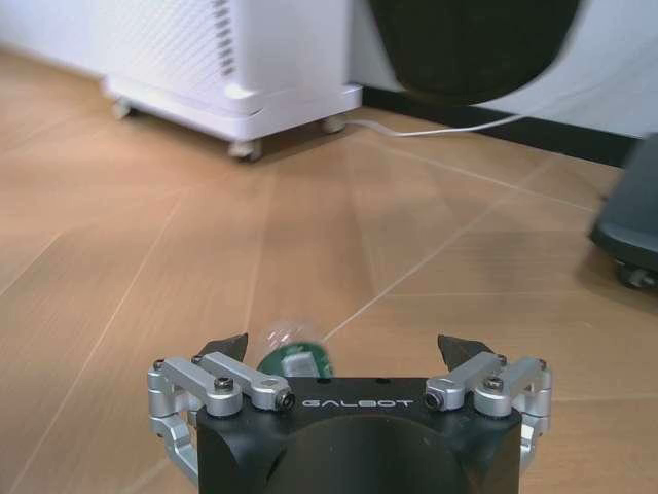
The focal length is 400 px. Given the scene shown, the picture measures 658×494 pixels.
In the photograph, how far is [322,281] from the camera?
472 millimetres

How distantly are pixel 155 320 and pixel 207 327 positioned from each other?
5.7 cm

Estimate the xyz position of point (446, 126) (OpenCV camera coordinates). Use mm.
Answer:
(296, -301, 974)

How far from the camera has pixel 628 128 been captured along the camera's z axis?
2.432ft

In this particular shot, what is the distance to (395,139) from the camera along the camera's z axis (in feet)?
2.958

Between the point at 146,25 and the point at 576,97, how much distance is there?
0.843 metres

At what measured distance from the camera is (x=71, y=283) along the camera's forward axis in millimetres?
462

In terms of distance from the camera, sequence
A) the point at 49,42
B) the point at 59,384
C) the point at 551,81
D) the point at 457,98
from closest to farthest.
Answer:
the point at 59,384
the point at 457,98
the point at 551,81
the point at 49,42

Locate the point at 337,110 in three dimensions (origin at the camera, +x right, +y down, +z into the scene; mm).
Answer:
(27, -297, 854)

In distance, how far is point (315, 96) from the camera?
78.7 cm

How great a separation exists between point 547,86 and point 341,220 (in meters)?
0.553

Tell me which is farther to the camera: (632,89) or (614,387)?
(632,89)

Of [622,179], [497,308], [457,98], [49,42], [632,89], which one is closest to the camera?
[457,98]

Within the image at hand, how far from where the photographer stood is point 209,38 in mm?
648

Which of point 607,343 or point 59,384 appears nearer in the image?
point 59,384

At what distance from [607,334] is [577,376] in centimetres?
7.6

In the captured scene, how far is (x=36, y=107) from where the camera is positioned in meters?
1.090

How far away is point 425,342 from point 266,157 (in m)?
0.531

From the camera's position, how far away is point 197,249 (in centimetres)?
52.5

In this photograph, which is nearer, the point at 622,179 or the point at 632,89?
the point at 622,179

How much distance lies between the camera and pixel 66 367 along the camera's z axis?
0.361 metres

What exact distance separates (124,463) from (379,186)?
1.766 ft

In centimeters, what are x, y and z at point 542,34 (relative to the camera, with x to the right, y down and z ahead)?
(17.9, -17.8, 32.9)
